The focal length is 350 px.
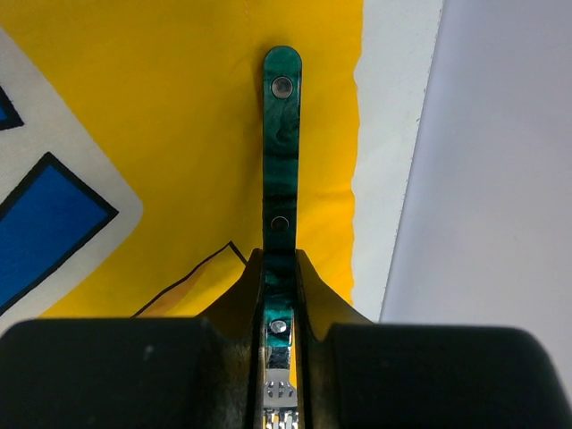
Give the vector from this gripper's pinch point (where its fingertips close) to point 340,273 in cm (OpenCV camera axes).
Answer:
(3.9, 2.1, 8.7)

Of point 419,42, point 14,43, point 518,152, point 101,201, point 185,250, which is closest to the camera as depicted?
point 14,43

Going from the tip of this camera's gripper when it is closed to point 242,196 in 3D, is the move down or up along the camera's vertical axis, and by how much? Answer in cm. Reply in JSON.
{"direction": "up", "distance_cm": 2.6}

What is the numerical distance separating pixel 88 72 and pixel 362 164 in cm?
13.4

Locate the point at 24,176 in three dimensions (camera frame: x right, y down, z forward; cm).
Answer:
(-6.0, -0.9, 7.9)

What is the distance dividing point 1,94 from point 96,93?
1.7 cm

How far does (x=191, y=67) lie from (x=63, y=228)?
5.4 cm

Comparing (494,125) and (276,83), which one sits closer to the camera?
(276,83)

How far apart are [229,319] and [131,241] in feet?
0.16

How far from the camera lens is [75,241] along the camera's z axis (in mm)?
95

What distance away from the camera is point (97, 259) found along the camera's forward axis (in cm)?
10.4

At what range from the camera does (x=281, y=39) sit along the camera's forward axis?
104mm

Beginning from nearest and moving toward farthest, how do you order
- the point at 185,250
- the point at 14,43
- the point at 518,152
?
the point at 14,43
the point at 185,250
the point at 518,152

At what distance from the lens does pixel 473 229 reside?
24.7 cm

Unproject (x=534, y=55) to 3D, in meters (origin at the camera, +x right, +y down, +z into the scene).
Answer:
(0.113, -0.073, 0.159)

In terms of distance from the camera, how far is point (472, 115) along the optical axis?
199 mm

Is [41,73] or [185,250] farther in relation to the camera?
[185,250]

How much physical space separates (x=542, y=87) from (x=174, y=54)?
168 mm

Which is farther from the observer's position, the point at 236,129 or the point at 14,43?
the point at 236,129

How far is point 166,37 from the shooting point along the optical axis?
0.270ft

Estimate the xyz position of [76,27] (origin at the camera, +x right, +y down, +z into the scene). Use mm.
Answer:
(-43, -38, 70)

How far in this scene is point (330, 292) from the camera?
9.8cm

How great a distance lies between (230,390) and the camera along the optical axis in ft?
0.18

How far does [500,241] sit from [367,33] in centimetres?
17.6

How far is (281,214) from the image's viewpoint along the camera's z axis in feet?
0.40

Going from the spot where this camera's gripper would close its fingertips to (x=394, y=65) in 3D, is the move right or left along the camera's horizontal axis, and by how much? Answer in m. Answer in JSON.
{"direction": "right", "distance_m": 0.051}

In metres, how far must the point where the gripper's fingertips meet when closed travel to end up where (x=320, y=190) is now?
0.04
